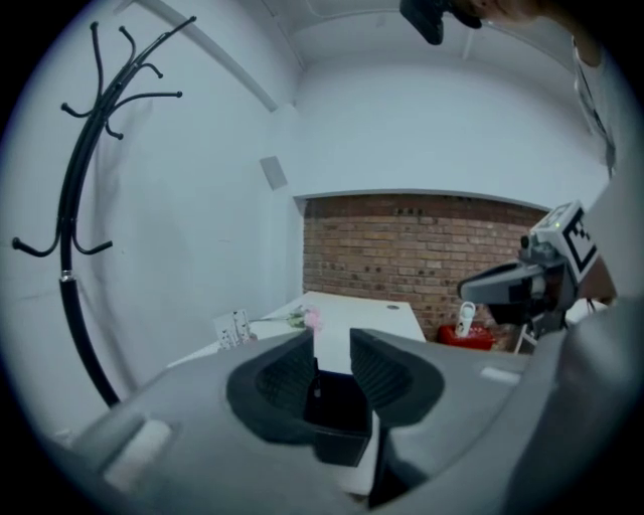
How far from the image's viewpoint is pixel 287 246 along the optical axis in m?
0.991

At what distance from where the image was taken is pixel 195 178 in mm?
505

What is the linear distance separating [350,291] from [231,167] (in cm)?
107.6

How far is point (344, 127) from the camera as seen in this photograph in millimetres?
877

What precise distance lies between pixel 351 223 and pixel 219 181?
0.841 meters

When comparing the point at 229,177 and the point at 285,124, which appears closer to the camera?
the point at 229,177

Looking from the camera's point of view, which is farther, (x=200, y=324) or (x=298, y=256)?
(x=298, y=256)

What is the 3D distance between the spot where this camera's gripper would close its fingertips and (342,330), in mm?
443

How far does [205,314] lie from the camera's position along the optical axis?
0.578 metres

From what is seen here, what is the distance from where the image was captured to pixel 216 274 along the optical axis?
0.651 metres

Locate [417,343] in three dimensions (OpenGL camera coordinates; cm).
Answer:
(4.5, -4.6, -6.4)

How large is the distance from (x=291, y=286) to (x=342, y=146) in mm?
1030

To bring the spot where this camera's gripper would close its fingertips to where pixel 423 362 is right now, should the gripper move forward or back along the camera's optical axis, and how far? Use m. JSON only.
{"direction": "back", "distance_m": 0.064}

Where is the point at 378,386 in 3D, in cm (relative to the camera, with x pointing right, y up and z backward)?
(2.7, -7.2, -6.4)

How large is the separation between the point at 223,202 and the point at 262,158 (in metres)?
0.424

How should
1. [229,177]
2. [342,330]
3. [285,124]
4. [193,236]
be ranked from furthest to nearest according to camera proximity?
[285,124]
[229,177]
[193,236]
[342,330]

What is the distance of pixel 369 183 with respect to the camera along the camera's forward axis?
2.800ft

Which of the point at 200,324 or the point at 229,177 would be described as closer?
the point at 200,324

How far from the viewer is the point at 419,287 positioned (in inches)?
35.57

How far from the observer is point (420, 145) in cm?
73.9

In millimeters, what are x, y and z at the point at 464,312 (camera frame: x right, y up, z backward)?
(804, -351, -688)

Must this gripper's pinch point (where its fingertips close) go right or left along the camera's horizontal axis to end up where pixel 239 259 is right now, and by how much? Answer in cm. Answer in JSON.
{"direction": "left", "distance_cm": 51.9}

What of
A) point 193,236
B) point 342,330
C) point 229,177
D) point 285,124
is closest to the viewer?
point 342,330

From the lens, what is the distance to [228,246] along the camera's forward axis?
718 mm

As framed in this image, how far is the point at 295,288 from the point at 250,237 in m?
0.480

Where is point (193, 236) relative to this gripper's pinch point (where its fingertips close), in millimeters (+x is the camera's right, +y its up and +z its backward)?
(-608, 128, -424)

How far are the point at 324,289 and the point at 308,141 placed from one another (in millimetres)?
1115
